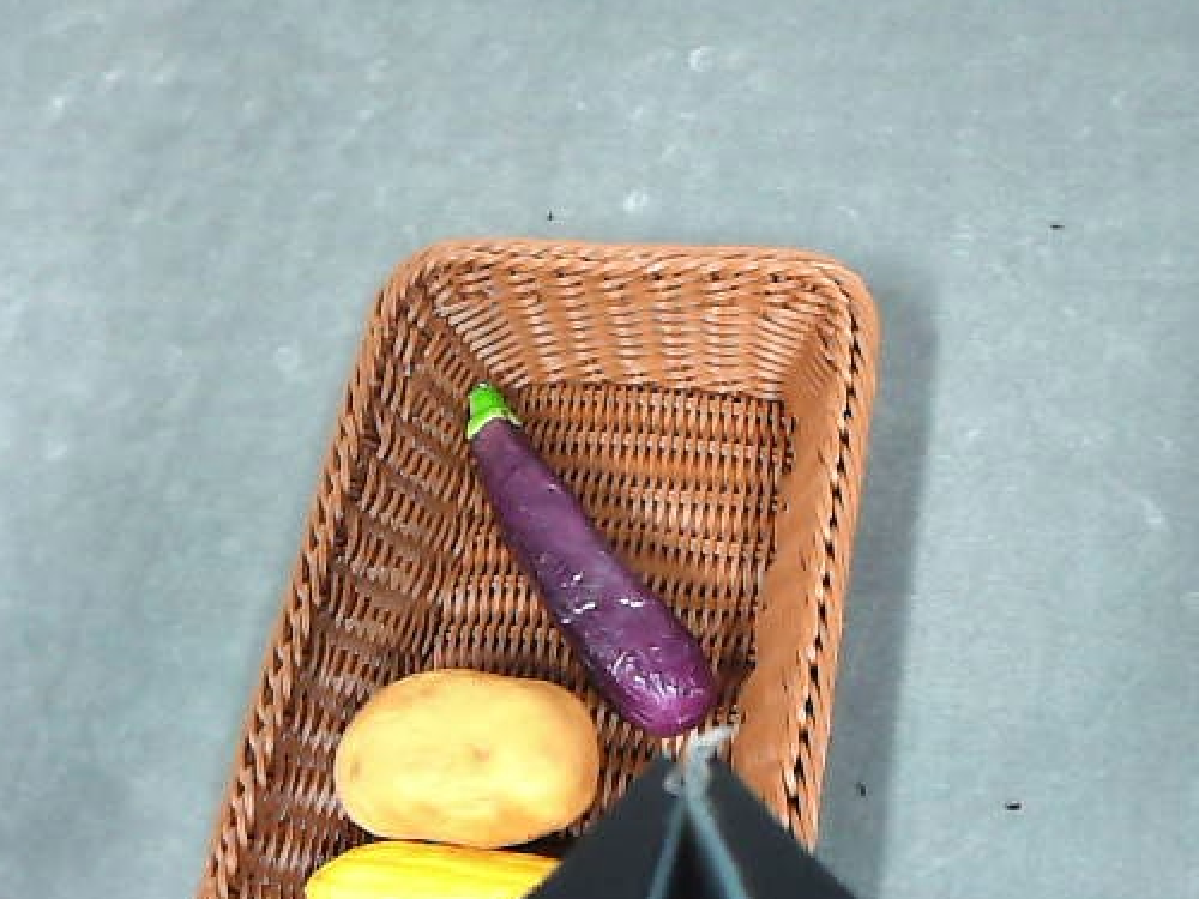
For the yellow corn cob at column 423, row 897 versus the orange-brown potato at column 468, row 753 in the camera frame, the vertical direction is down.
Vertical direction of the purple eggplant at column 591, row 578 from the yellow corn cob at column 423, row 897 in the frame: up
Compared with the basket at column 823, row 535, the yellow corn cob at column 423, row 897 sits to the left in the photo.
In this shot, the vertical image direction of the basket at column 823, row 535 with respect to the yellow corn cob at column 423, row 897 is up.
